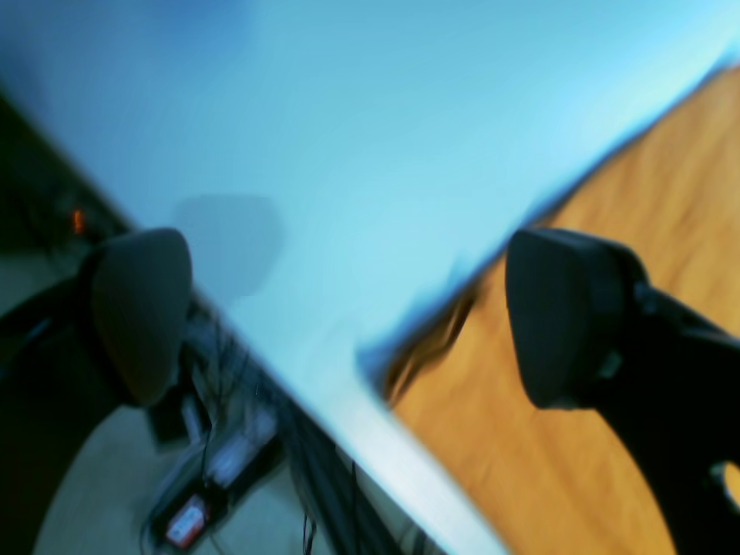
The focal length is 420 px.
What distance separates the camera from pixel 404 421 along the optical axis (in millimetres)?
224

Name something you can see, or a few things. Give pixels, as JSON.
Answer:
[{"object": "t-shirt", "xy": [627, 232]}]

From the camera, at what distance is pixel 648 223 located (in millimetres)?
277

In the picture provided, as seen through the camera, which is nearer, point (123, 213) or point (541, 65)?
point (123, 213)

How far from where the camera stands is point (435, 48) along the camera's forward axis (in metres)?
0.202

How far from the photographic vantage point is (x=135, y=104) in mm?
154

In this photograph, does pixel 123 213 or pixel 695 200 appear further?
pixel 695 200

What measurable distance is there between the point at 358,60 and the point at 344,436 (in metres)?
0.180

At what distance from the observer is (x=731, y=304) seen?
1.052 feet

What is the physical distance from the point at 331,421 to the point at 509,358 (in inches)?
4.31

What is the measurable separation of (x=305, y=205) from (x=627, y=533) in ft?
1.083

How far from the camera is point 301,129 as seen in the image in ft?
0.593

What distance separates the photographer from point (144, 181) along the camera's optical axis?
15.9cm

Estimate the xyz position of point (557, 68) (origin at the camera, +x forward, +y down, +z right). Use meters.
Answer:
(0.234, -0.115, 0.103)

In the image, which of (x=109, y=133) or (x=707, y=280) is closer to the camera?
(x=109, y=133)

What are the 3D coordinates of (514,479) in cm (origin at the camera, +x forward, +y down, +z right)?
(26.0, 12.5, 8.9)

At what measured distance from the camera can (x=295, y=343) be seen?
194 mm

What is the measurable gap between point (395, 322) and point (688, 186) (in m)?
0.232
